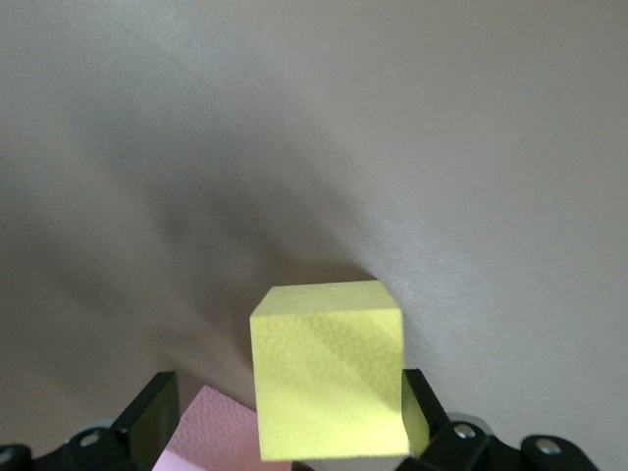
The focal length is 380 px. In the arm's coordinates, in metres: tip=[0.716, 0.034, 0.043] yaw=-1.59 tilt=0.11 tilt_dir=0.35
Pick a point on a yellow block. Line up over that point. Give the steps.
Yellow block: pixel (328, 340)
Spot straight below the gripper: (291, 375)
Offset right in the picture: about 0.016 m
Offset up in the picture: about 0.019 m
Picture right, in the arm's axes = (cos(yaw), sin(yaw)) = (cos(-1.59), sin(-1.59)) = (-0.019, -1.000)
Picture up, in the arm's axes = (-sin(yaw), cos(yaw)) = (1.000, -0.019)
Move = offset right * picture right + offset up * picture up = 0.016 * (-0.019, -1.000) + 0.019 * (1.000, -0.019) = (0.019, -0.016) m
Goal = tip + move = (0.716, 0.034) + (0.019, -0.016) = (0.735, 0.018) m
Length of the move = sqrt(0.019^2 + (-0.016)^2) = 0.025 m
Lined up already (within 0.02 m)? 0.025 >= 0.02, so no
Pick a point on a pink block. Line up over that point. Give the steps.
Pink block: pixel (214, 439)
Spot straight below the gripper: (291, 375)
Offset right in the picture: about -0.042 m
Offset up in the picture: about -0.043 m
Picture right, in the arm's axes = (cos(yaw), sin(yaw)) = (cos(-1.59), sin(-1.59)) = (-0.019, -1.000)
Picture up, in the arm's axes = (-sin(yaw), cos(yaw)) = (1.000, -0.019)
Move = offset right * picture right + offset up * picture up = -0.042 * (-0.019, -1.000) + (-0.043) * (1.000, -0.019) = (-0.042, 0.043) m
Goal = tip + move = (0.716, 0.034) + (-0.042, 0.043) = (0.674, 0.077) m
Length of the move = sqrt((-0.042)^2 + 0.043^2) = 0.060 m
Lined up already (within 0.02 m)? 0.060 >= 0.02, so no
